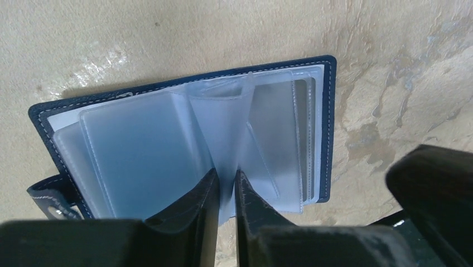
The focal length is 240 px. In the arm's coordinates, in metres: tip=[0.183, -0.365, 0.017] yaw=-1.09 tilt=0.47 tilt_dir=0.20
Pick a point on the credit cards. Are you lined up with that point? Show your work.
Credit cards: at (305, 128)
Going straight down, the gripper lands at: (225, 166)
Gap right in the picture ~ 0.050 m
Gap up in the picture ~ 0.026 m
Picture right, in the arm's axes = (cos(yaw), sin(yaw)) = (cos(-1.09), sin(-1.09)) = (0.462, -0.887)
Picture up, in the arm's axes = (-sin(yaw), cos(yaw)) = (0.887, 0.462)
Move = gap right * picture right + gap up * picture up = 0.050 * (0.462, -0.887) + 0.026 * (0.887, 0.462) = (0.046, -0.032) m
Goal = tip + move = (0.183, -0.365) + (0.046, -0.032) = (0.229, -0.397) m
Distance to move = sqrt(0.046**2 + (-0.032)**2) = 0.056 m
Lined up (within 0.02 m)? 0.056 >= 0.02, so no
